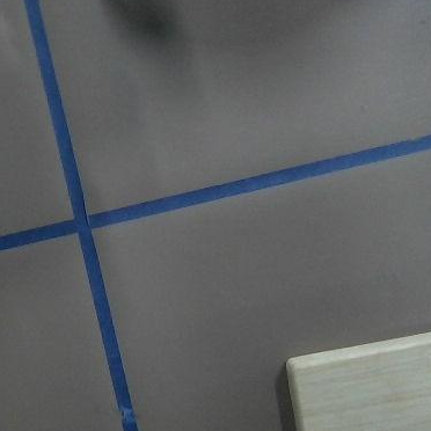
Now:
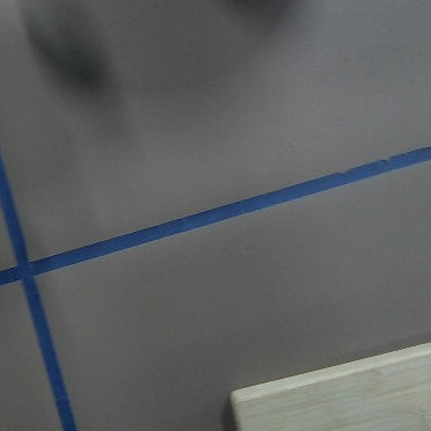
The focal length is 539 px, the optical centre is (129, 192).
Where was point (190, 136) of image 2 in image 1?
[258, 93]
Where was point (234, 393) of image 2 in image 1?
[291, 360]
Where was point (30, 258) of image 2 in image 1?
[88, 212]
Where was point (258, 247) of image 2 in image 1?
[323, 212]
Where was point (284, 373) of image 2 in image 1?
[342, 343]
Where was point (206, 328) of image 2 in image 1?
[264, 292]
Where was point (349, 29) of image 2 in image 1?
out of view
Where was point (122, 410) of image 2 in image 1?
[173, 371]
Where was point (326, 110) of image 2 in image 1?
[401, 74]
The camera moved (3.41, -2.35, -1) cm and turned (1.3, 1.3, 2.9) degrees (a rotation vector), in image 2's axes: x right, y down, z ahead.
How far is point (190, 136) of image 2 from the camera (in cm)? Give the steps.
Same point in image 1: (258, 93)
Lens distortion: small
Corrected for the turn = (258, 93) rotated by (-1.3, -1.3, -2.9) degrees = (240, 100)
Disparity in x = 240 - 190 = 50 px
Pixels from centre = 240 - 129 = 111 px
Depth = (focal length * move right - pixels from centre * move ahead) / disparity = (539 * 3.41 - 111 * (-1)) / 50 = (1837.99 - (-111)) / 50 = 1948.99 / 50 = 39.0 cm
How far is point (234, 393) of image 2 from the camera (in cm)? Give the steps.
Same point in image 1: (291, 360)
Lens distortion: small
Corrected for the turn = (291, 360) rotated by (-1.3, -1.3, -2.9) degrees = (287, 364)
Disparity in x = 287 - 234 = 53 px
Pixels from centre = 287 - 129 = 158 px
Depth = (focal length * move right - pixels from centre * move ahead) / disparity = (539 * 3.41 - 158 * (-1)) / 53 = (1837.99 - (-158)) / 53 = 1995.99 / 53 = 37.7 cm
